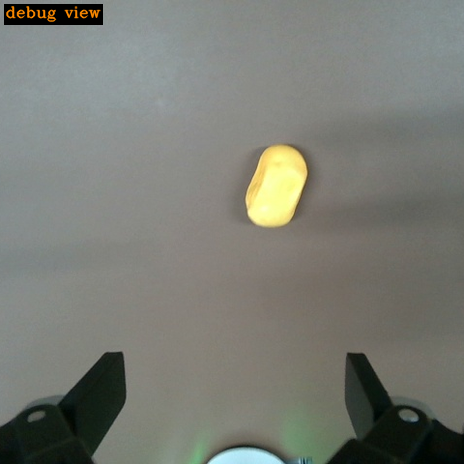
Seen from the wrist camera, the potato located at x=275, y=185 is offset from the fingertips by 2.9 centimeters to the right.
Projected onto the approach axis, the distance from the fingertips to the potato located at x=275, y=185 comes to 26.2 centimeters.
